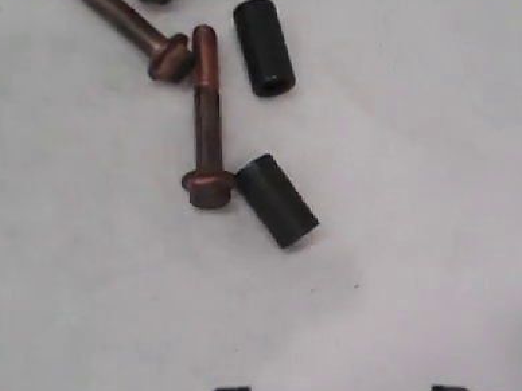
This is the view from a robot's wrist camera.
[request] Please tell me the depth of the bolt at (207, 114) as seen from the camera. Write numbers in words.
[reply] Twenty-six centimetres.
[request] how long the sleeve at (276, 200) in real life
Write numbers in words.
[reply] Four centimetres.
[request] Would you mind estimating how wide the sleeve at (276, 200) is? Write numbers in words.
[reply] Two centimetres.
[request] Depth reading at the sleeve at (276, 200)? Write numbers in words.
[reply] Twenty-six centimetres.
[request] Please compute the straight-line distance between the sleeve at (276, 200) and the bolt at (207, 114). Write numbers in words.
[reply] Four centimetres.
